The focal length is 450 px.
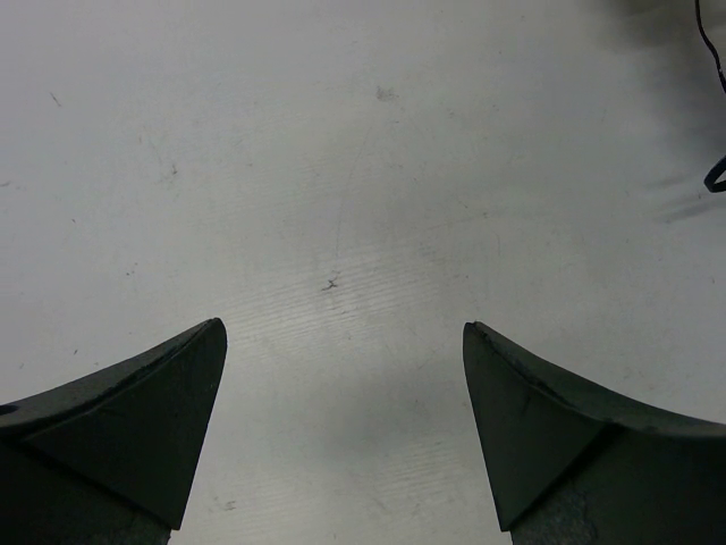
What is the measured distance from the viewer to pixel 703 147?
36.5 cm

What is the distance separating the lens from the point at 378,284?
360 millimetres

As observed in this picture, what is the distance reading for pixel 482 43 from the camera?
1.269 feet

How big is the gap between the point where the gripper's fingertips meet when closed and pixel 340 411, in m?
0.216

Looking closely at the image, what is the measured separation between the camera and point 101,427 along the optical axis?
7.9 cm

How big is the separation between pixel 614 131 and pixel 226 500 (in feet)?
1.420

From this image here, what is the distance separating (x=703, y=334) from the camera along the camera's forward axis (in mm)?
344

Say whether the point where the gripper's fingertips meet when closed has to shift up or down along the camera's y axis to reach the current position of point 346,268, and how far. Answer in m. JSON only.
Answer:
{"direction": "up", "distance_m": 0.024}

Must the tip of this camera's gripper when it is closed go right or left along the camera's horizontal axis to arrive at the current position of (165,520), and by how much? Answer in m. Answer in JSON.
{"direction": "left", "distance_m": 0.041}

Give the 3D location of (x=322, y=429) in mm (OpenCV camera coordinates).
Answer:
(-29, 118, 346)

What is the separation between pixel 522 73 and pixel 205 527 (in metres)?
0.451

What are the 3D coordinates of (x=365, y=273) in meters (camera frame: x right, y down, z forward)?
(0.004, -0.004, 0.362)

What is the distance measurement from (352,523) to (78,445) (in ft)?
1.015

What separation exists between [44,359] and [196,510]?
0.176 m

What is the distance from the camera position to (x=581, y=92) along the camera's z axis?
37.7cm

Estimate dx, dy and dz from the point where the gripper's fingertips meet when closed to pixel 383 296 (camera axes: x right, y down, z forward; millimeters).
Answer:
(24, -2, 209)

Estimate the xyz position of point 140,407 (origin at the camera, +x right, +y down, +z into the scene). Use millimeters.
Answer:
(-46, 27, 92)

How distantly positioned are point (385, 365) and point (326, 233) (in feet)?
0.382

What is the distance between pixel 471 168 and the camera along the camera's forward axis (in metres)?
0.371

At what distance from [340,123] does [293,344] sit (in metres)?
0.191

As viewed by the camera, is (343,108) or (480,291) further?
(343,108)

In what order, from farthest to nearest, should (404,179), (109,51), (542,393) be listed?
1. (109,51)
2. (404,179)
3. (542,393)

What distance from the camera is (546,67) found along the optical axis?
1.251 ft

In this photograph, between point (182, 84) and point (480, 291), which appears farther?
point (182, 84)

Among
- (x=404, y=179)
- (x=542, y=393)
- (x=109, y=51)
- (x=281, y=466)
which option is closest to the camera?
(x=542, y=393)

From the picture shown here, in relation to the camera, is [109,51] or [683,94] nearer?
[683,94]

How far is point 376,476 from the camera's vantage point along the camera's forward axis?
1.112 feet
